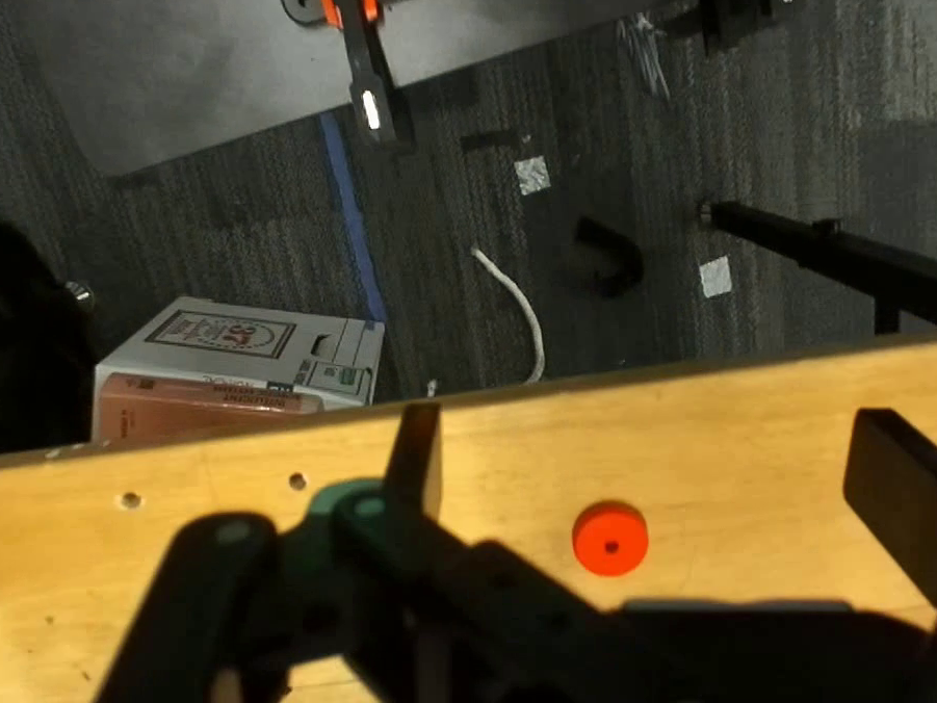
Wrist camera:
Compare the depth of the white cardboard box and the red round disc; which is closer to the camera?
red round disc

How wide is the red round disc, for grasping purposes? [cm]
3.7

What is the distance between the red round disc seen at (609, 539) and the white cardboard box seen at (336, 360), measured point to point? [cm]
74.9

